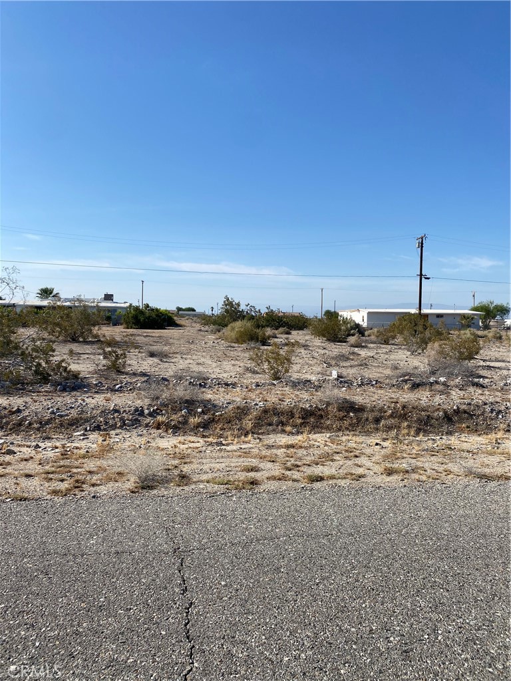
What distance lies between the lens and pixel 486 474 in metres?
6.87

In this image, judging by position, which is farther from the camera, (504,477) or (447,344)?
(447,344)

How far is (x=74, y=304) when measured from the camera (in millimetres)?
35281

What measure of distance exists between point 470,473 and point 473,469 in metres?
0.33

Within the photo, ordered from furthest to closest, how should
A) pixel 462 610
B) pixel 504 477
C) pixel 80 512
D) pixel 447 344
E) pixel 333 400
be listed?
pixel 447 344 → pixel 333 400 → pixel 504 477 → pixel 80 512 → pixel 462 610

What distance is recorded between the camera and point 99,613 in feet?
10.8

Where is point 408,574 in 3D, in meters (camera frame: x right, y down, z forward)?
(1.22, 1.87, 3.86)

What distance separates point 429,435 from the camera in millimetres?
10070

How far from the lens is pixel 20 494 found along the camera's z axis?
562 cm

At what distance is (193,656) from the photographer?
114 inches

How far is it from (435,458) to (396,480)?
5.59 ft

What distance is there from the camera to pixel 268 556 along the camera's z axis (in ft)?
13.4

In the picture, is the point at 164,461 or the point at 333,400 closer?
the point at 164,461

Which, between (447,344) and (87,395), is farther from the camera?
(447,344)

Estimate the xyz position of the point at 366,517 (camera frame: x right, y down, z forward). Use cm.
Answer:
(116, 183, 502)

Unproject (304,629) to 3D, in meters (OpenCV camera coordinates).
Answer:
(0.32, 1.89, 3.16)

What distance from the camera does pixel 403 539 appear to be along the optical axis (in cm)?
448

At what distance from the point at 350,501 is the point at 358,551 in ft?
4.45

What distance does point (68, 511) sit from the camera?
16.8 feet

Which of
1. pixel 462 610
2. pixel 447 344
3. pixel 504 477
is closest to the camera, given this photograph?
pixel 462 610

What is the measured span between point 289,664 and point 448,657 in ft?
3.20

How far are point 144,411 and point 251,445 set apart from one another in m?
3.04

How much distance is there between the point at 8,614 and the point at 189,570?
128cm
